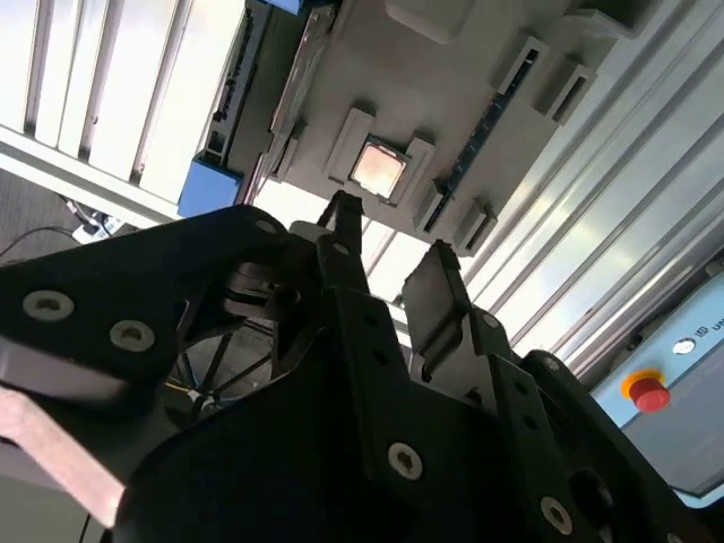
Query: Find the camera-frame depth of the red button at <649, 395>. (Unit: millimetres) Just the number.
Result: 379
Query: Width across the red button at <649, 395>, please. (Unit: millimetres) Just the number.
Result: 31
